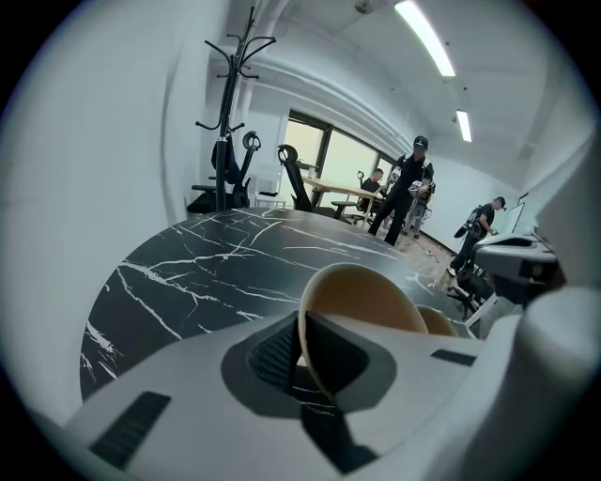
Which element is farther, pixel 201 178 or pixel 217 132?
pixel 201 178

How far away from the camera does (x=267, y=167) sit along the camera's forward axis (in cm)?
195.0

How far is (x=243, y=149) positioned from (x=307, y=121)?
1.319m

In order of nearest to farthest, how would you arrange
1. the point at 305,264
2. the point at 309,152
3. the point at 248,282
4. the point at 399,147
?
1. the point at 248,282
2. the point at 305,264
3. the point at 309,152
4. the point at 399,147

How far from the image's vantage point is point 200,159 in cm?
146.3

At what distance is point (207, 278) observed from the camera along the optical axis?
208mm

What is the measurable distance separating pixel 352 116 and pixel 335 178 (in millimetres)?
1310

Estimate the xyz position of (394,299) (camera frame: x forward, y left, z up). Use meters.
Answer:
(0.125, -0.098, -0.061)

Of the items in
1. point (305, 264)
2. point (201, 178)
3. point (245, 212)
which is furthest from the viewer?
point (201, 178)

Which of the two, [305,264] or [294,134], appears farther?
[294,134]

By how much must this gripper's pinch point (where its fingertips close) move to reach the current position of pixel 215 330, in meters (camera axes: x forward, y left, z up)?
(0.033, 0.113, -0.057)

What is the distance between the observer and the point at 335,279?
128 millimetres

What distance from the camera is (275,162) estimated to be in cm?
200.5

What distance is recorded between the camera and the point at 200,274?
0.210m

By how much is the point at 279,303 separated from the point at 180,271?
0.601ft

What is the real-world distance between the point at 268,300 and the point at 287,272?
0.073 meters

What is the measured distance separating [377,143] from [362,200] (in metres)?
1.515

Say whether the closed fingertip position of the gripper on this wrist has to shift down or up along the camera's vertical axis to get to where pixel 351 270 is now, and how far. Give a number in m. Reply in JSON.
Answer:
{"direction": "up", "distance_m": 0.025}

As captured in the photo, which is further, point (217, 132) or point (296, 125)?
point (296, 125)

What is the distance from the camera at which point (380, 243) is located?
49.6 centimetres

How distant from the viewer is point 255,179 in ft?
6.444

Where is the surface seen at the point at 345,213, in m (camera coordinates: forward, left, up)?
(3.316, -1.087, 0.667)

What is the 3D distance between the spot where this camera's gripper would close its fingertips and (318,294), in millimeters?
17

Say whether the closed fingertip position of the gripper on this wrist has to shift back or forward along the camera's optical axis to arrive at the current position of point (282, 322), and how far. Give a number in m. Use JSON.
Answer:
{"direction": "back", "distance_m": 0.024}

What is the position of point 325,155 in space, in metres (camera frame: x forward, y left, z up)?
(2.547, -0.499, 1.708)

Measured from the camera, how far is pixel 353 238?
483 mm

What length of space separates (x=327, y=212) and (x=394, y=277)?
137.1cm
